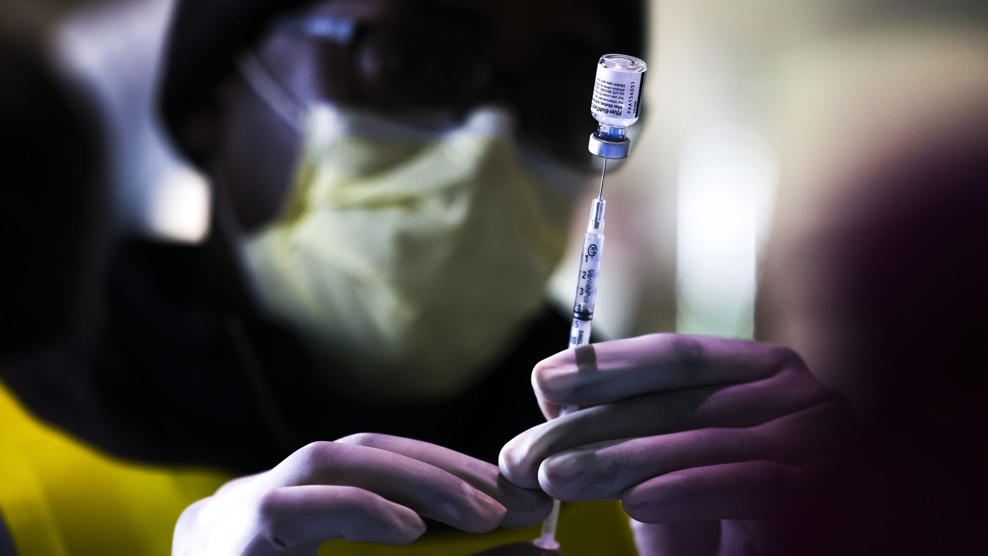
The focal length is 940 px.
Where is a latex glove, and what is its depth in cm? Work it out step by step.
Position in the image: (681, 429)
Endpoints: (506, 444), (850, 427)
Span in pixels = √((850 − 506)² + (444 − 427)²) = 344 px
Actual span ≈ 11.5 cm
Distance from the camera = focal length × actual span / span in pixels = 940 × 11.5 / 344 = 31.4 cm
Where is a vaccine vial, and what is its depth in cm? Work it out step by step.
Position in the image: (616, 103)
Endpoints: (606, 157), (623, 54)
Span in pixels = √((623 − 606)² + (157 − 54)²) = 104 px
Actual span ≈ 3.2 cm
Distance from the camera = focal length × actual span / span in pixels = 940 × 3.2 / 104 = 28.9 cm
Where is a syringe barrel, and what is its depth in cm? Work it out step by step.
Position in the image: (586, 289)
Endpoints: (578, 345), (595, 233)
Span in pixels = √((595 − 578)² + (345 − 233)²) = 113 px
Actual span ≈ 3.7 cm
Distance from the camera = focal length × actual span / span in pixels = 940 × 3.7 / 113 = 30.8 cm
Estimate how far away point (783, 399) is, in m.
0.33
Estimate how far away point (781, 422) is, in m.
0.33
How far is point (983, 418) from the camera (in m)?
0.25
